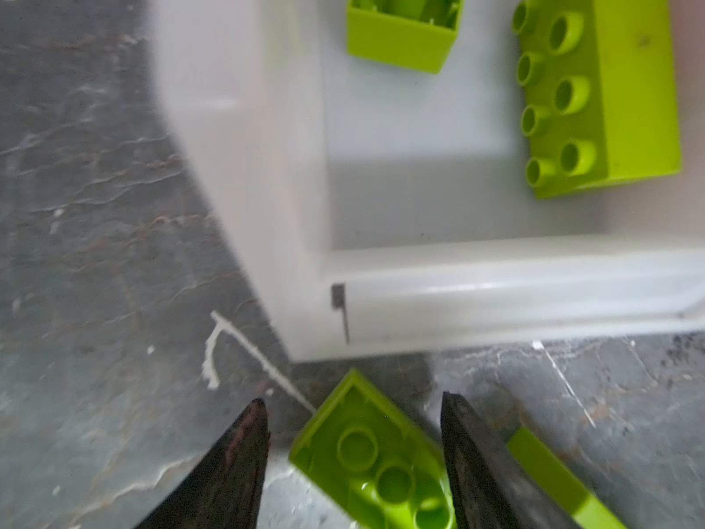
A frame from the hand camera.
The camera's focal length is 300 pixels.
Give me the depth of the upturned green lego at (x=374, y=457). Tell me briefly. Measured from the camera, the upturned green lego at (x=374, y=457) is 0.095 metres away.
In this picture, how far from the camera is point (x=595, y=476)? Tell me briefly. In this image, the depth of point (x=595, y=476) is roughly 0.111 metres.
Quick check: how far is point (x=509, y=194) from the upturned green lego at (x=374, y=457)? Tell me briefly. distance from point (x=509, y=194) to the upturned green lego at (x=374, y=457) is roughly 0.094 metres
What's the range from the camera to point (x=451, y=463)? Tell me briefly. From where the picture was taken, point (x=451, y=463) is about 0.091 metres away.
What depth does the camera see point (x=643, y=384) at? Tell me briefly. Looking through the camera, point (x=643, y=384) is about 0.110 metres away.
Let me know the depth of point (x=153, y=56). Tell me briefly. The depth of point (x=153, y=56) is 0.103 metres.
Find the distance between point (x=429, y=54) and the camera. Tell me briefly. The depth of point (x=429, y=54) is 0.088 metres.
What's the distance between point (x=643, y=384) and point (x=595, y=476)? Tell me briefly. The actual distance between point (x=643, y=384) and point (x=595, y=476) is close to 0.036 metres.
